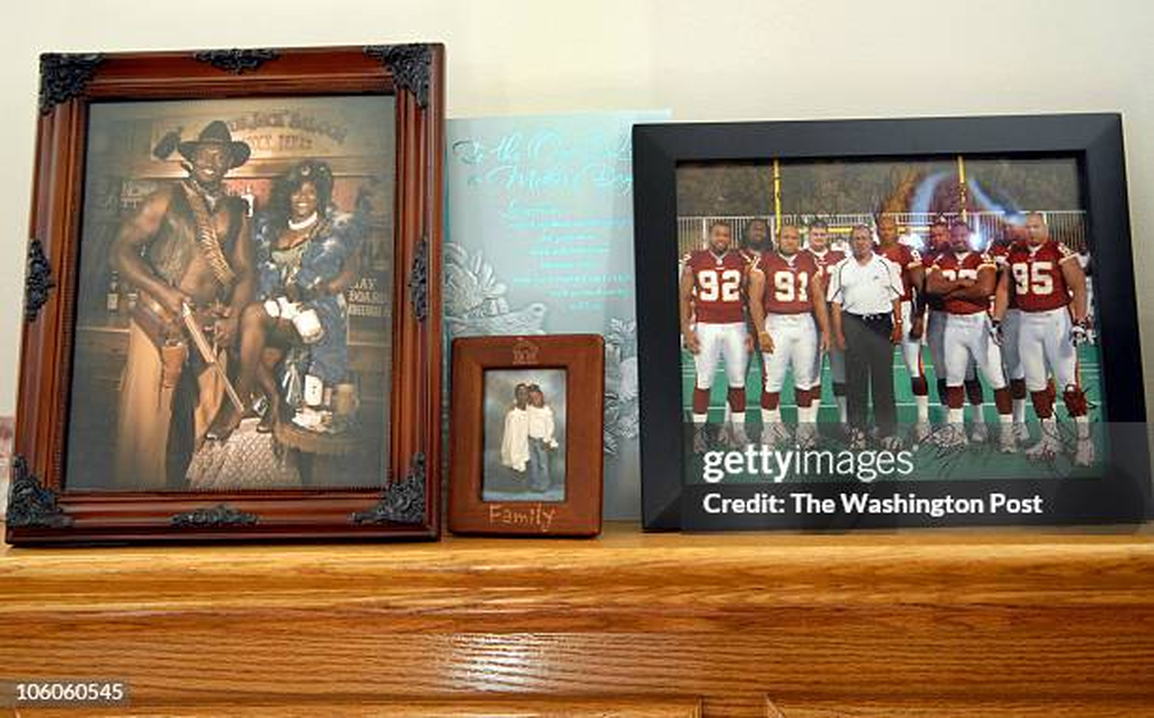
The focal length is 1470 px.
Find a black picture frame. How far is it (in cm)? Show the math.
Pixel: (894, 144)
Opposite edges: (638, 261), (1136, 313)
Size in the image = √((1136 - 638)² + (313 - 261)²) = 501 px
True size ≈ 30.5 cm
Depth = focal length × true size / size in the image = 1470 × 30.5 / 501 = 89.5 cm
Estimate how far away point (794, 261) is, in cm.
89.6
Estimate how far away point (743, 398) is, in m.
0.887
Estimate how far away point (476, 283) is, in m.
0.937
